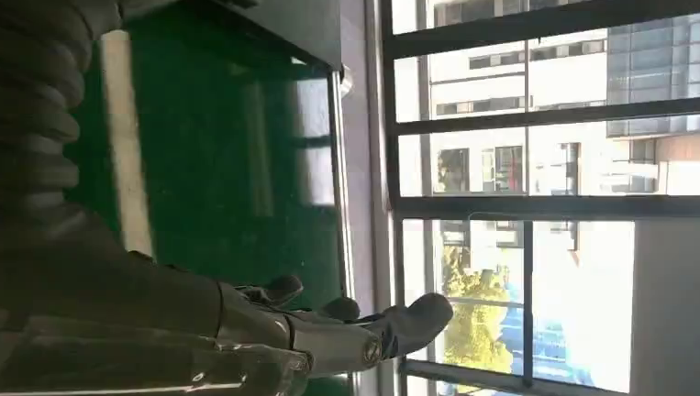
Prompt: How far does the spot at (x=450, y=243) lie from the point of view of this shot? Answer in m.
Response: 2.756 m.

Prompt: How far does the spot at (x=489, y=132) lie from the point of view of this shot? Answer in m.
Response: 2.606 m.

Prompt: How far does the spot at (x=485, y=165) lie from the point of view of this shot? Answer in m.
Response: 2.628 m.

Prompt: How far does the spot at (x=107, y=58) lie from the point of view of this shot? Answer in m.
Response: 0.378 m.

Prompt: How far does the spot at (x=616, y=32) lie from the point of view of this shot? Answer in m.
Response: 2.270 m.

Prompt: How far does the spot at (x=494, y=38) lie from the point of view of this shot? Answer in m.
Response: 2.534 m.

